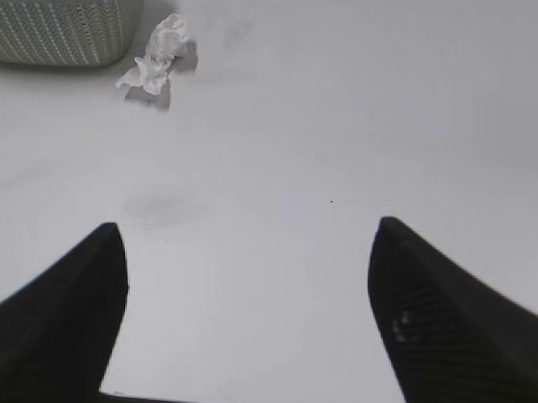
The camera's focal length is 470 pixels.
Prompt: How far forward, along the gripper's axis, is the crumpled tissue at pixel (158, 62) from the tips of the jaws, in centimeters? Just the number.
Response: 35.3

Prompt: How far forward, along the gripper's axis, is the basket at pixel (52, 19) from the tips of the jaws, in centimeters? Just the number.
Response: 31.8

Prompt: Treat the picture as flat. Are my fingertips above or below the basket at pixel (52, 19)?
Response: below

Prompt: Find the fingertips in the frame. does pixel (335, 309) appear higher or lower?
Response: lower

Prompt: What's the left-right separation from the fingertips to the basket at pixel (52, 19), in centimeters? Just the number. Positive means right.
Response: -16.1

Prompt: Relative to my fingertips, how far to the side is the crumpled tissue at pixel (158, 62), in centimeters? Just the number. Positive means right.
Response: -8.2

